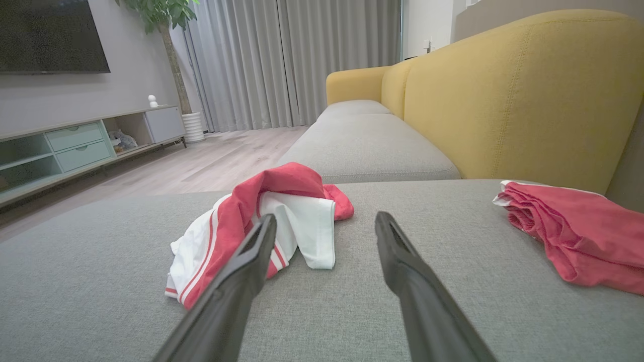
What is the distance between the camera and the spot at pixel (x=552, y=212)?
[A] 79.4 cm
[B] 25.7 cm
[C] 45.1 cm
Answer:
[B]
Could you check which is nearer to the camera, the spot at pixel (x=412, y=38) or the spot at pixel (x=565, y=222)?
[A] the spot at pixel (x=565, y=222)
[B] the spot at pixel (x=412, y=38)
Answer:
[A]
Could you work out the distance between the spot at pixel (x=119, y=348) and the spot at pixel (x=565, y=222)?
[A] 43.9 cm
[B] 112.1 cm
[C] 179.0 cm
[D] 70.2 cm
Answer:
[A]
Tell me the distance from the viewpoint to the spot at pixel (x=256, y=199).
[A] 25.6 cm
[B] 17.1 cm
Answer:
[A]
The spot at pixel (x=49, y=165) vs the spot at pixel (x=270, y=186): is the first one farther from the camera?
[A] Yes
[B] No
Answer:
[A]
